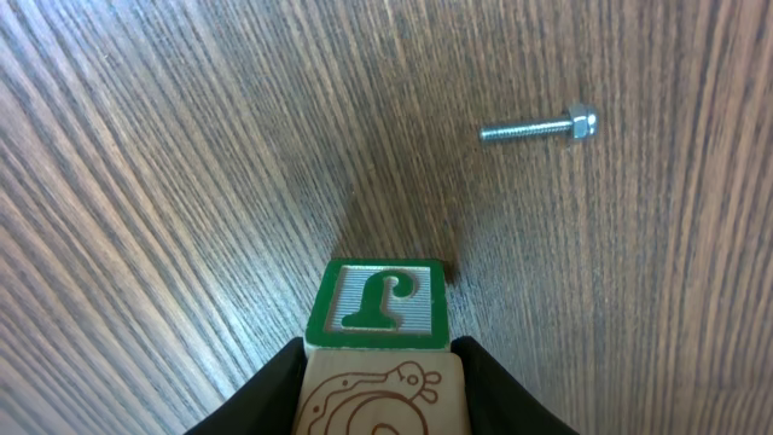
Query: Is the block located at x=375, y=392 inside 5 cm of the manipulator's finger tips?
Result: Yes.
